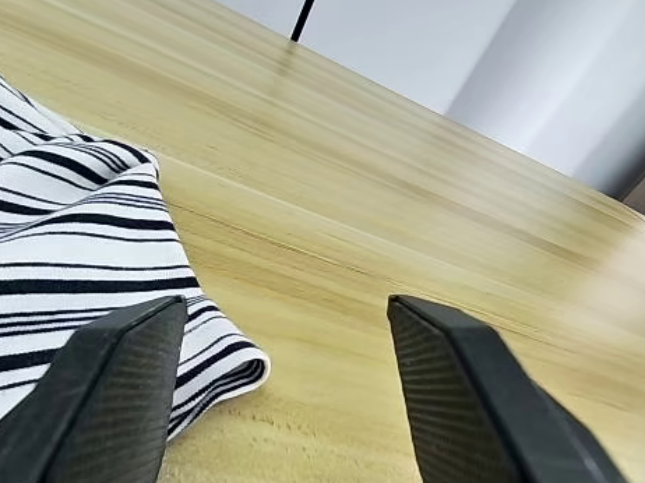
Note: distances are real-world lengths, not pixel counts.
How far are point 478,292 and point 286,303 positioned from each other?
13.1cm

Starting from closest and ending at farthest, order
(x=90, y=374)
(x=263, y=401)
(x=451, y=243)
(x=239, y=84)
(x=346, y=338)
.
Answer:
(x=90, y=374) < (x=263, y=401) < (x=346, y=338) < (x=451, y=243) < (x=239, y=84)

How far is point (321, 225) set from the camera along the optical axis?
0.220 metres

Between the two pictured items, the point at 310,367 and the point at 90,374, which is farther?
the point at 310,367

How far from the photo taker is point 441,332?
7.4 cm

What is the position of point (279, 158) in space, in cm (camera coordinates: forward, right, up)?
(27.3, -2.7, 5.2)

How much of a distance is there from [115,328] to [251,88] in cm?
35.4

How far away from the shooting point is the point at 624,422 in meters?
0.189

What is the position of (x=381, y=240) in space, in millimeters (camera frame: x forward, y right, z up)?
(238, 33, 0)

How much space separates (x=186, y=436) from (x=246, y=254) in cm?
8.4

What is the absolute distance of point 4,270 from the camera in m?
0.097

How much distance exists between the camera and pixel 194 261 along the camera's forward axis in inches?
5.89

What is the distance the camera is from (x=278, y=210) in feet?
0.694

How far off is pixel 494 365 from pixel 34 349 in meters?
0.095

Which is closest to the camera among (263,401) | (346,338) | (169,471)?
(169,471)

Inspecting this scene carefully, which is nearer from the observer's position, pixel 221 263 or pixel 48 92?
pixel 221 263

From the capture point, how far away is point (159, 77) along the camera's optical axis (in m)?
0.300

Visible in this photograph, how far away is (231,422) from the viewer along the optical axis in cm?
10.1

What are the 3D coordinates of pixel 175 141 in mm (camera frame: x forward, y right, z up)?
(223, -77, 52)

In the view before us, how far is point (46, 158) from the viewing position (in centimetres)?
13.3

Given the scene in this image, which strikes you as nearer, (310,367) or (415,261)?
(310,367)

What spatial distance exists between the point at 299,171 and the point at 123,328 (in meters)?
0.209

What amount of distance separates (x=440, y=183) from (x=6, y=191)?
1.147 ft
